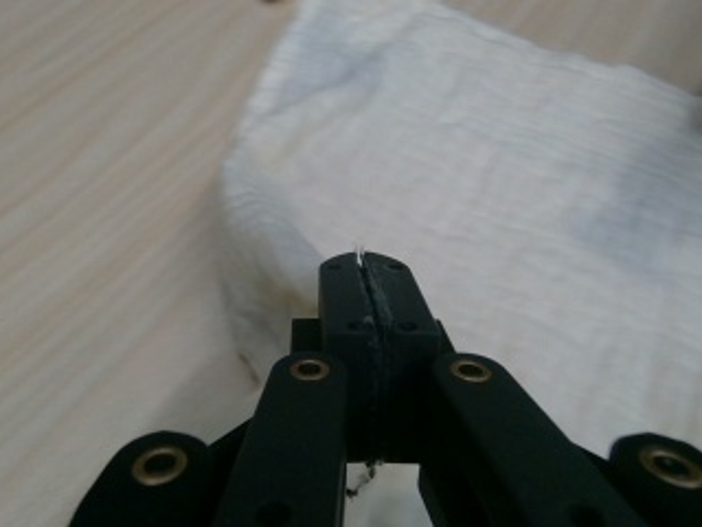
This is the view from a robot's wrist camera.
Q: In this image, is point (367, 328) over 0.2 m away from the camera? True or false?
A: false
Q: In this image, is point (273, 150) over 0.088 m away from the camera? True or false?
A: true
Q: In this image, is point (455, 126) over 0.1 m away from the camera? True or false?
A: true
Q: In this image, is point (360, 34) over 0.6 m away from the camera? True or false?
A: false
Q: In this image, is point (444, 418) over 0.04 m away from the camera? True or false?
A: true
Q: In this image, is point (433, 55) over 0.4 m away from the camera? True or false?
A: false
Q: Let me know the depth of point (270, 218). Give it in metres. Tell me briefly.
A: About 0.171 m.
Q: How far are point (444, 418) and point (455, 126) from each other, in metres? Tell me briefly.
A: Approximately 0.164 m.
